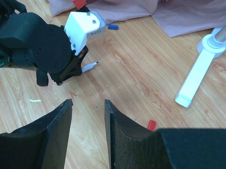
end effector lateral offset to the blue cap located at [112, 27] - 6 centimeters to the right
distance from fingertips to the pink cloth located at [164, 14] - 43 centimeters
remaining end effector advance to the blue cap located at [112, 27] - 33 centimeters
